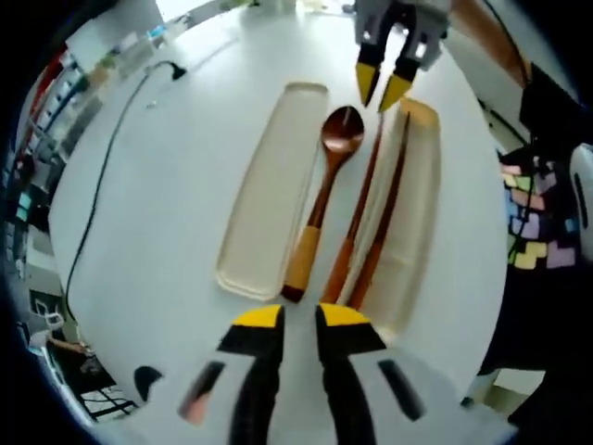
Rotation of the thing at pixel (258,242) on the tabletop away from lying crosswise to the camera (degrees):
77
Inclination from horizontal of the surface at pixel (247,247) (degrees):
0
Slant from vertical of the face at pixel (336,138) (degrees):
79
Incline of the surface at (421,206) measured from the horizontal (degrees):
0
